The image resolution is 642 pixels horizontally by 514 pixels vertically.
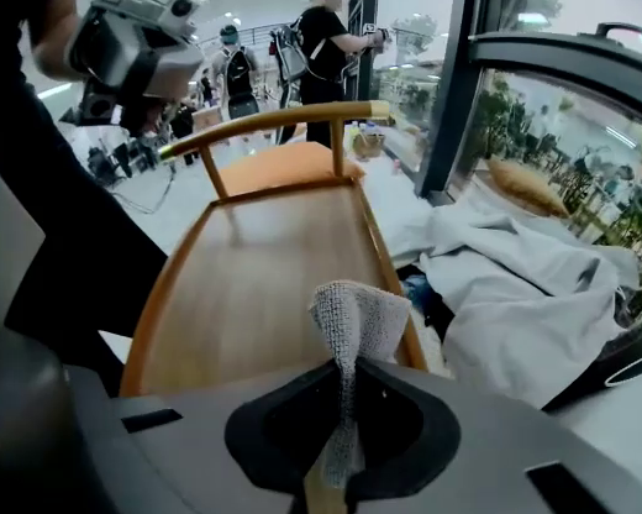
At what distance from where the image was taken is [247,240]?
10.42 inches

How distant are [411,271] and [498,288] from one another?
0.837 feet

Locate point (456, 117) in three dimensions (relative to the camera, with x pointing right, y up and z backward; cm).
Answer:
(49.2, 54.7, -51.2)

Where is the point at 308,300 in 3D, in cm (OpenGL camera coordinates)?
(-1.3, -4.4, -18.6)

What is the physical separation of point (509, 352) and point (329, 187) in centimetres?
38.1

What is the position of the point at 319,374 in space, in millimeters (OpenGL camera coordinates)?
(-2, -59, -84)

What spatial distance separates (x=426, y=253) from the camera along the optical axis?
0.474 m

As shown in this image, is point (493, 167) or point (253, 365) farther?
point (493, 167)

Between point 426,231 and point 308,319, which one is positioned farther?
point 426,231

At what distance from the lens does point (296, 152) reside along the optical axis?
0.748 meters

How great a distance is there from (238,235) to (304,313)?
170 millimetres

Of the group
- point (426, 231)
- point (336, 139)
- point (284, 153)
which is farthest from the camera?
point (284, 153)

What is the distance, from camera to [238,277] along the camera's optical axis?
220mm

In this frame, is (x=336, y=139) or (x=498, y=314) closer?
(x=498, y=314)

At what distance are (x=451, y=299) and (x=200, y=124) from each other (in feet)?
13.928

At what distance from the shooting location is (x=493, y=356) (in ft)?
0.537

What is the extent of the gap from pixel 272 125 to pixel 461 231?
43.4 cm

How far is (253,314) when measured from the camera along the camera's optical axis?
184 mm

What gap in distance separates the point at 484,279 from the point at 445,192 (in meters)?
0.684

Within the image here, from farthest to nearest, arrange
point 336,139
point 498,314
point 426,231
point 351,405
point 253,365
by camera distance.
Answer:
point 426,231 > point 336,139 > point 498,314 > point 253,365 > point 351,405

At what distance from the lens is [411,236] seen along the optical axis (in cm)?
48.7

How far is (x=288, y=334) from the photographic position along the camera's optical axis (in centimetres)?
16.5

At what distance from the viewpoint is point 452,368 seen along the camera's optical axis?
0.726 ft
